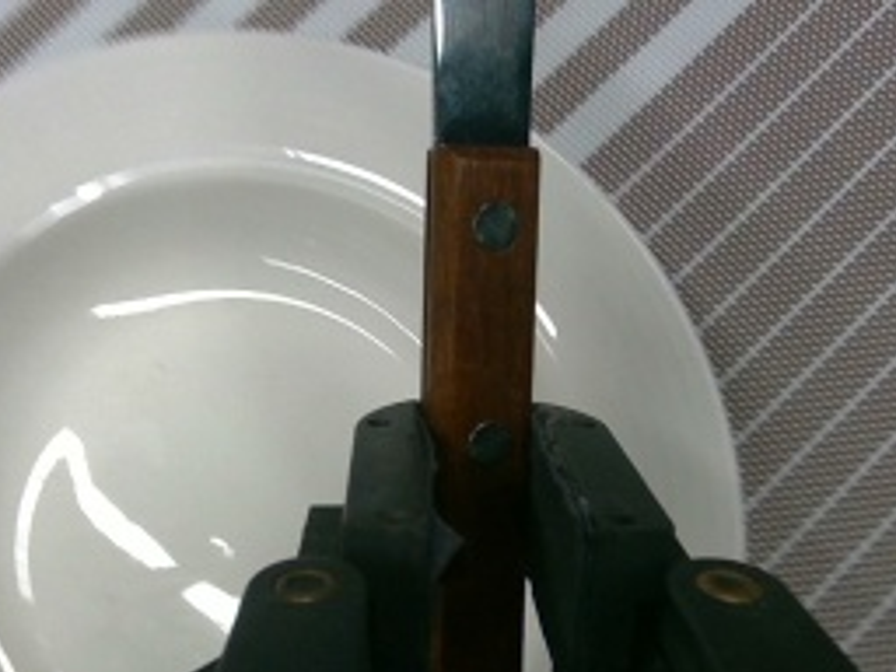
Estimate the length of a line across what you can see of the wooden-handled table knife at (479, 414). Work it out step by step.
Physical size ~ 1.3 cm
Edges: (426, 413), (531, 416)
Apparent size = sqrt((531 - 426)**2 + (416 - 413)**2) = 105 px
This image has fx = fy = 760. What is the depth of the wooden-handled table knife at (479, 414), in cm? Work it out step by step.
Depth = focal length * physical size / apparent size = 760 * 1.3 / 105 = 9.4 cm
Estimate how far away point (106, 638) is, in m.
0.175
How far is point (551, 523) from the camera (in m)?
0.087
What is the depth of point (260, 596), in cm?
7.1
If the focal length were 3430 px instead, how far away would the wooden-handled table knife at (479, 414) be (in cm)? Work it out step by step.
Depth = focal length * physical size / apparent size = 3430 * 1.3 / 105 = 42.5 cm
